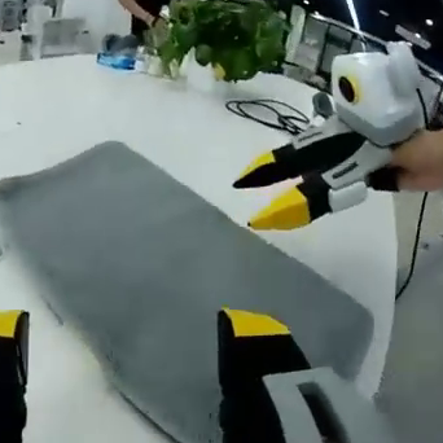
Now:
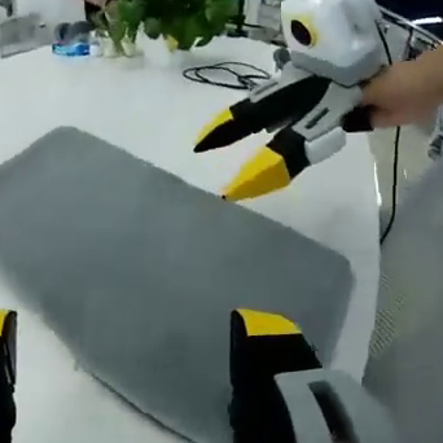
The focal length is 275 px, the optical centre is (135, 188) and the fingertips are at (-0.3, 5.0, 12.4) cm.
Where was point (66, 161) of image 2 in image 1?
[111, 175]
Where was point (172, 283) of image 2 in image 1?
[201, 308]
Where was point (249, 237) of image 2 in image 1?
[271, 272]
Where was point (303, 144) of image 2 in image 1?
[328, 192]
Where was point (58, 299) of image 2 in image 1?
[92, 312]
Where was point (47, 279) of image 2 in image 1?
[83, 291]
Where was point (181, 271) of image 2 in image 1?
[210, 298]
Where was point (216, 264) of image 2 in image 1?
[242, 295]
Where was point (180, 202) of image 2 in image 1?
[213, 230]
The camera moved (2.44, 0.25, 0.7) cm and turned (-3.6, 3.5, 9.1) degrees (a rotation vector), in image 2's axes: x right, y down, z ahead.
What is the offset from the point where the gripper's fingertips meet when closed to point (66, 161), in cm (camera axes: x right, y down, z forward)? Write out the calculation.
Match in image 1: (111, 175)
Lens distortion: small
With the camera's turn undone = (111, 175) rotated by (3.6, -3.5, -9.1) degrees = (91, 163)
Disparity in x = 91 - 66 = 25 px
Pixels from centre = 91 - 135 = -44 px
Depth = (focal length * move right - pixels from centre * move ahead) / disparity = (275 * 2.44 - (-44) * 0.7) / 25 = (671 - (-30.8)) / 25 = 701.8 / 25 = 28.1 cm
Right of the camera ~ -7.2 cm
Down from the camera ~ -2.8 cm
From the fingertips = (right, down, depth) - fingertips = (-7.2, -2.8, 28.1) - (-0.3, 5.0, 12.4) = (-6.9, -7.8, 15.7) cm
Between the fingers? no
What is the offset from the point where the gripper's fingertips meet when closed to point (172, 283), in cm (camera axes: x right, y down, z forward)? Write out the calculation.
Match in image 1: (201, 308)
Lens distortion: too large to triangulate
Estimated depth ~ 18.6 cm
Right of the camera ~ 2.7 cm
Down from the camera ~ 6.7 cm
From the fingertips = (right, down, depth) - fingertips = (2.7, 6.7, 18.6) - (-0.3, 5.0, 12.4) = (3.0, 1.7, 6.2) cm
Between the fingers? no
